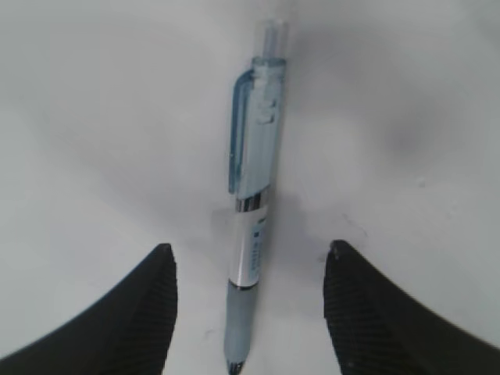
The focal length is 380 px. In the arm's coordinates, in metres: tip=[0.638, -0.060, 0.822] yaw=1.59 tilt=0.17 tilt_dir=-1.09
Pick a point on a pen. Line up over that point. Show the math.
Pen: at (258, 97)
Going straight down, the gripper lands at: (254, 218)
Offset right in the image ~ 0.000 m
Offset up in the image ~ 0.042 m
Image right, in the arm's axes = (cos(yaw), sin(yaw)) = (cos(1.59), sin(1.59)) = (-0.019, 1.000)
Image up, in the arm's axes = (-sin(yaw), cos(yaw)) = (-1.000, -0.019)
Move = offset right * image right + offset up * image up = 0.000 * (-0.019, 1.000) + 0.042 * (-1.000, -0.019) = (-0.042, -0.001) m
Goal = tip + move = (0.638, -0.060) + (-0.042, -0.001) = (0.596, -0.061) m
Distance to move = sqrt((-0.042)**2 + (-0.001)**2) = 0.042 m
Lined up before the move (within 0.02 m)? 0.042 >= 0.02, so no
